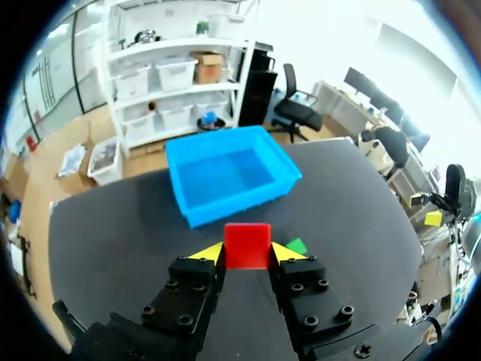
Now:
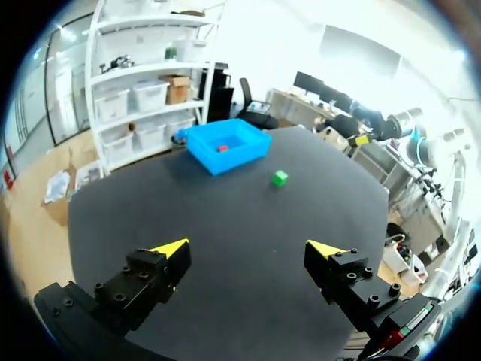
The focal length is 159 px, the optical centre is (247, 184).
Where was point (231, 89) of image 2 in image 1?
[274, 75]
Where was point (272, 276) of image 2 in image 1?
out of view
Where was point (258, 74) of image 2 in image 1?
[308, 63]
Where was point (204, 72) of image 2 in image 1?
[243, 52]
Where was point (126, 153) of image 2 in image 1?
[147, 132]
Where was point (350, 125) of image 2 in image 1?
[398, 141]
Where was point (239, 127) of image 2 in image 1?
[259, 139]
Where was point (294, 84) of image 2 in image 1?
[345, 81]
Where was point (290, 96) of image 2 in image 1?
[339, 93]
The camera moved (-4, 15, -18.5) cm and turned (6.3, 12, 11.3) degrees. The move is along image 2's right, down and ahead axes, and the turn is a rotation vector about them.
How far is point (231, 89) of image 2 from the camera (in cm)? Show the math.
In image 1: (274, 75)
Lens distortion: too large to triangulate
Depth by eye ~ 163.4 cm
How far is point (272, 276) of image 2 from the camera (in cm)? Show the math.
In image 1: out of view, so can't triangulate
Depth by eye ~ 25.6 cm
